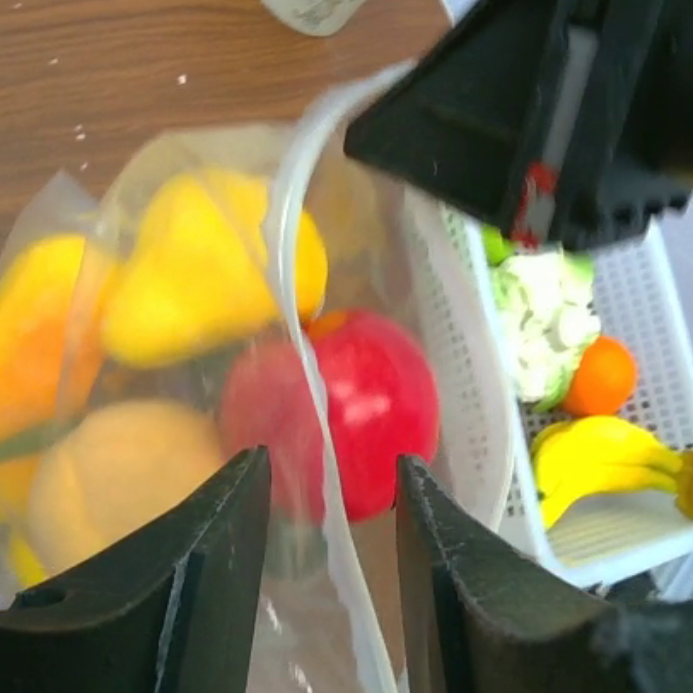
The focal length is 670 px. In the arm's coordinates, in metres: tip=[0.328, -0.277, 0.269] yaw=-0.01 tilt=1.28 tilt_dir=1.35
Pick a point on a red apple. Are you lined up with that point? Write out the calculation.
Red apple: at (381, 388)
Spot straight below the gripper: (63, 547)
Offset right in the image: about 0.053 m
Offset up in the image: about 0.043 m
Image right, in the arm's axes = (cos(yaw), sin(yaw)) = (cos(-0.01), sin(-0.01)) = (1.000, -0.010)
Image up, in the arm's axes = (-sin(yaw), cos(yaw)) = (0.010, 1.000)
Move = offset right * image right + offset up * image up = 0.053 * (1.000, -0.010) + 0.043 * (0.010, 1.000) = (0.053, 0.042) m
Goal = tip + move = (0.328, -0.277) + (0.053, 0.042) = (0.381, -0.235) m
Distance to move = sqrt(0.053^2 + 0.042^2) = 0.068 m
Lined up (within 0.02 m)? 0.068 >= 0.02, so no
